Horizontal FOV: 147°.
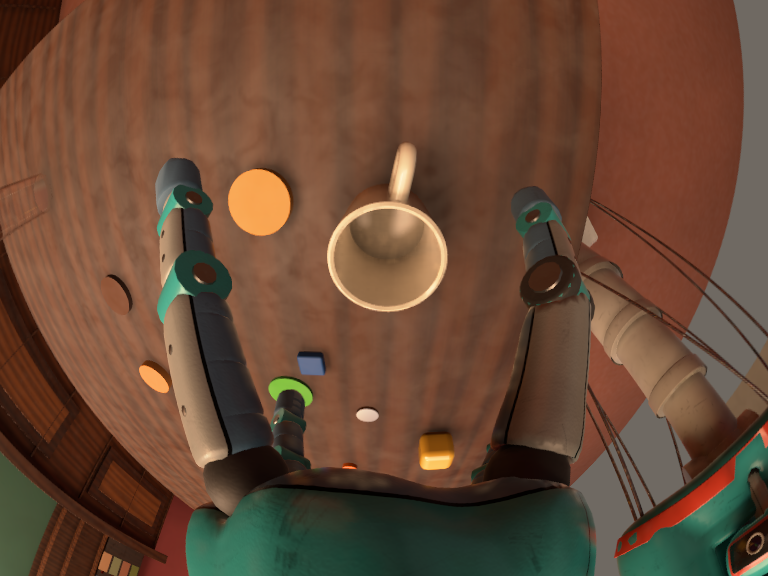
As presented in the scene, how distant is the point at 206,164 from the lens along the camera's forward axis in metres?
0.23

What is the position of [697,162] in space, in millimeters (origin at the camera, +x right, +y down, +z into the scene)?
(1589, -636, 813)

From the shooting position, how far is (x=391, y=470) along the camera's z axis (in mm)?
479

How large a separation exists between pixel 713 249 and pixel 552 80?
6.864 feet

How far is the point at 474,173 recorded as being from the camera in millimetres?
233

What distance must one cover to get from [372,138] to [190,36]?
0.676 feet

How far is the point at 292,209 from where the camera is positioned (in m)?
0.25

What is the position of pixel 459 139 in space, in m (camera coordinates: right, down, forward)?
(0.062, -0.122, 0.219)

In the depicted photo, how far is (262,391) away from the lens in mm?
371

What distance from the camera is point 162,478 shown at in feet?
2.13

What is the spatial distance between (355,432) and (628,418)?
2.74m

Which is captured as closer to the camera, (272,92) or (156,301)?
(272,92)

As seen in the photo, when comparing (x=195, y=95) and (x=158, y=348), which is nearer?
(x=195, y=95)

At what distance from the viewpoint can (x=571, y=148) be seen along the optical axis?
0.707 feet

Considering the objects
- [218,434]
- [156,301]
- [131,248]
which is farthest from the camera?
[156,301]

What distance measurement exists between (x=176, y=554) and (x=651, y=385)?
3.81 meters

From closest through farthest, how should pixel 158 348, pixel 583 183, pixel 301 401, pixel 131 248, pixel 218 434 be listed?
pixel 218 434
pixel 301 401
pixel 583 183
pixel 131 248
pixel 158 348

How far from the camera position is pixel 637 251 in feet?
3.53

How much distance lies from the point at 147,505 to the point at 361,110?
2.61 meters

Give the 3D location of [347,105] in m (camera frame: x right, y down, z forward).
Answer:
(-0.029, -0.145, 0.207)

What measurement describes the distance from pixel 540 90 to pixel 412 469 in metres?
0.58

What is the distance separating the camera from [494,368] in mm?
345

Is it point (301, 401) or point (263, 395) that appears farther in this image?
point (263, 395)
